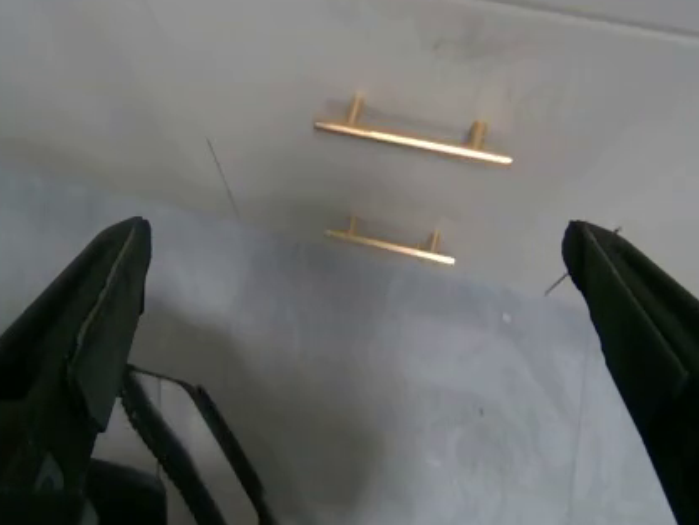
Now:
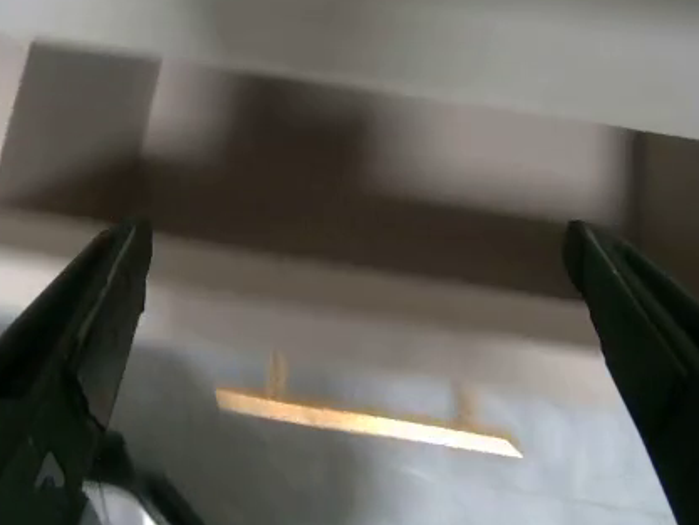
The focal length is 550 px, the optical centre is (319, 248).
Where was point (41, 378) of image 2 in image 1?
on the gripper
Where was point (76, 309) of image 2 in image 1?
on the gripper
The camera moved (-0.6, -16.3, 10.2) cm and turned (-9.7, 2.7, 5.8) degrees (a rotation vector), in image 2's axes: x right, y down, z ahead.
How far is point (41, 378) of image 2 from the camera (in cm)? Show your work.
Match in image 1: it moves with the camera, so can't triangulate
Depth by eye ≈ 7.8 cm
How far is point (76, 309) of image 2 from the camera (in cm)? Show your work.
Match in image 1: it moves with the camera, so can't triangulate
Depth by eye ≈ 9.2 cm
